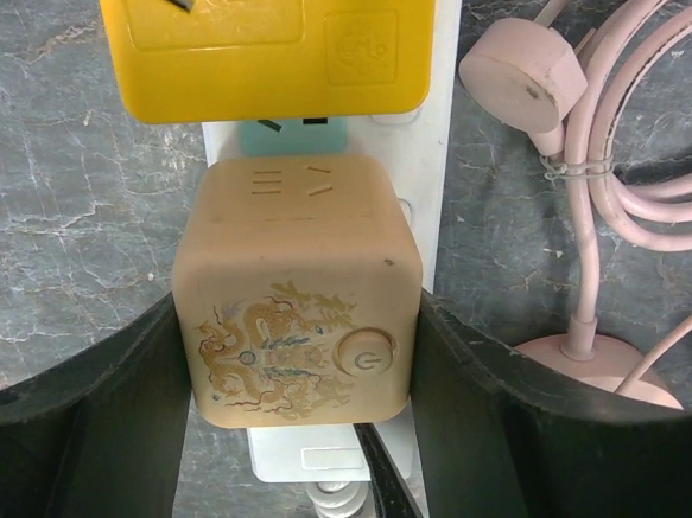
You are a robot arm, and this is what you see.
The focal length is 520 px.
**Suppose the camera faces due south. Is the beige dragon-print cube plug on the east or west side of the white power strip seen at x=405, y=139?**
east

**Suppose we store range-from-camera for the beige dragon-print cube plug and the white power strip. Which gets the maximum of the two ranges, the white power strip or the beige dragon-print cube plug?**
the white power strip

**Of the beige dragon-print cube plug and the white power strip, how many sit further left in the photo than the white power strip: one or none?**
one

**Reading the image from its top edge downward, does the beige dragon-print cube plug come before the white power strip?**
no

